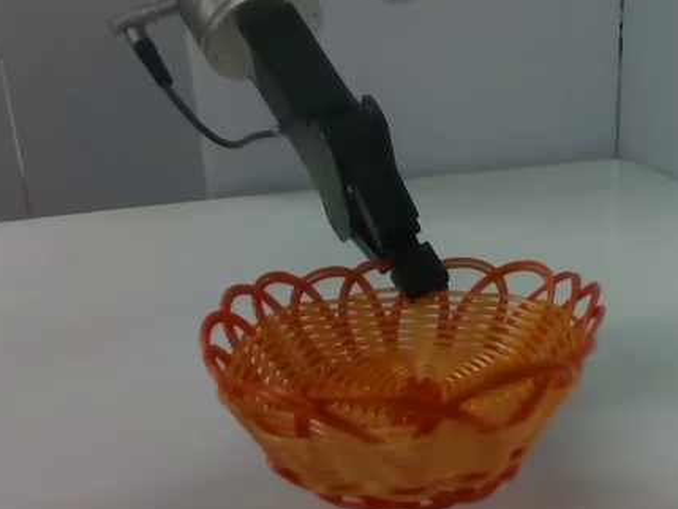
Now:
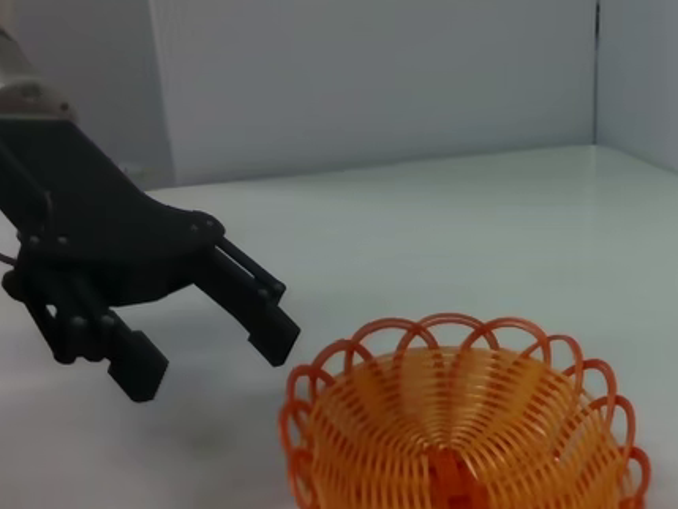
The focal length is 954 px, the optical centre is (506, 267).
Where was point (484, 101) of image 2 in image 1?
[506, 116]
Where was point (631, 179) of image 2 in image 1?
[652, 192]
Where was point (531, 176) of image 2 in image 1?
[554, 189]
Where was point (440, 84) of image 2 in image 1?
[463, 99]
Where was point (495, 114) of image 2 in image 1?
[517, 129]
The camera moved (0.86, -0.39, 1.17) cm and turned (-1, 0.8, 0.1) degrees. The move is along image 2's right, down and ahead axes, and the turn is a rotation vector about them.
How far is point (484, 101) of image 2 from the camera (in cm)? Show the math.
In image 1: (506, 116)
Lens distortion: small
Without the rotation = (506, 116) rotated by (1, -0.8, -0.1) degrees = (492, 99)
Parallax in x = 492 − 484 = 8 px, too small to triangulate
Estimated depth ≈ 90.2 cm
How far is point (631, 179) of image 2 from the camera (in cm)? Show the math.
In image 1: (652, 192)
Lens distortion: small
Without the rotation = (652, 192) rotated by (1, -0.8, -0.1) degrees = (638, 175)
Parallax in x = 638 − 631 = 7 px, too small to triangulate
Estimated depth ≈ 82.7 cm
